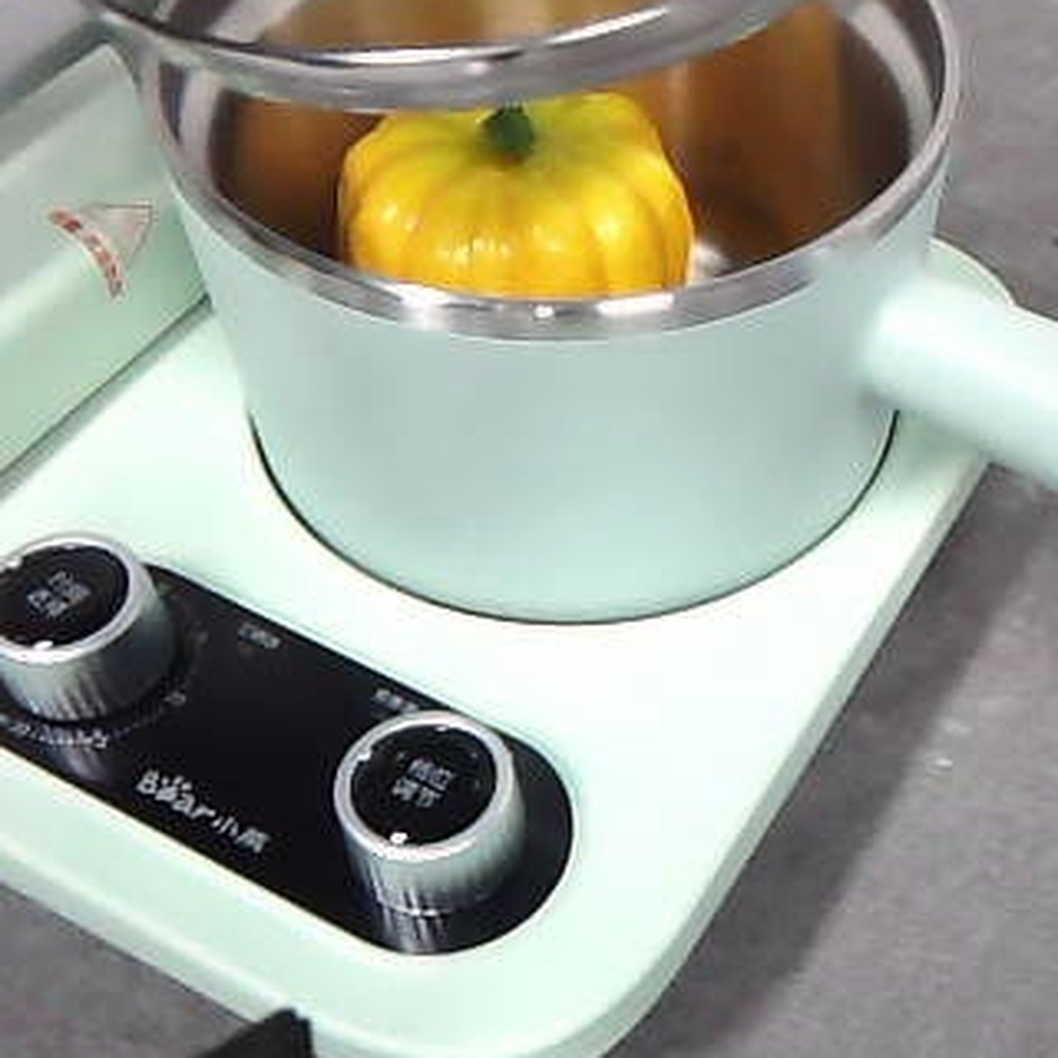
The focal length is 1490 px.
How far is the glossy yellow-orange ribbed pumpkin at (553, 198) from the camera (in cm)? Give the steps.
True size ≈ 7.7 cm
Endpoints: (337, 210), (681, 191)
Size in the image = √((681 - 337)² + (210 - 191)²) = 345 px
Depth = focal length × true size / size in the image = 1490 × 7.7 / 345 = 33.3 cm
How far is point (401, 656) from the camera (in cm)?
31.3
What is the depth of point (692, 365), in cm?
26.5
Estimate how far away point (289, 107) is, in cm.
32.5
